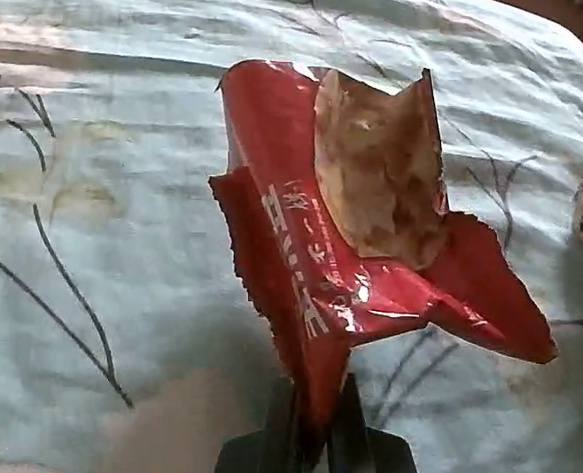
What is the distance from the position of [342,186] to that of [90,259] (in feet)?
0.24

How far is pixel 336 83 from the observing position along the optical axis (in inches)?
4.25

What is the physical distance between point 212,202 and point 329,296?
82mm

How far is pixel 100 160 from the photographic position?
0.16m

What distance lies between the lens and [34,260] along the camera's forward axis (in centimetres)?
13.5

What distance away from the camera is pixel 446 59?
253 mm

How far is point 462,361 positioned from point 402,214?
60mm

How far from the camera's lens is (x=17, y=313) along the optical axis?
0.12m

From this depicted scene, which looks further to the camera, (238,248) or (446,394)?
(446,394)

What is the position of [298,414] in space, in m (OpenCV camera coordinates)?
(0.001, 0.034, 0.100)

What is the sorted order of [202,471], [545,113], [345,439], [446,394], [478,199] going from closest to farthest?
[345,439], [202,471], [446,394], [478,199], [545,113]

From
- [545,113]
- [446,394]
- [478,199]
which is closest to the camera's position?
[446,394]

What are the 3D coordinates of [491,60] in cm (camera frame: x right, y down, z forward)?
(10.4, -9.3, 26.5)

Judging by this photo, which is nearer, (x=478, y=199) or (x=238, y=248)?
(x=238, y=248)

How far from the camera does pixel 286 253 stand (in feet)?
0.30

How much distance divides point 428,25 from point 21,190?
219mm

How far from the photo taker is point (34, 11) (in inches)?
8.04

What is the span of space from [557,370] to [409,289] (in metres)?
0.09

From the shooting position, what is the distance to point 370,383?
0.14 metres

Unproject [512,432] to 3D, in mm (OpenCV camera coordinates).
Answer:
(61, 54, 136)

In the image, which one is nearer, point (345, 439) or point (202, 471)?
point (345, 439)

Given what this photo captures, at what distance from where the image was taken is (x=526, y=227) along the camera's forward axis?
0.19 metres

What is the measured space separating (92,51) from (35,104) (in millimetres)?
37
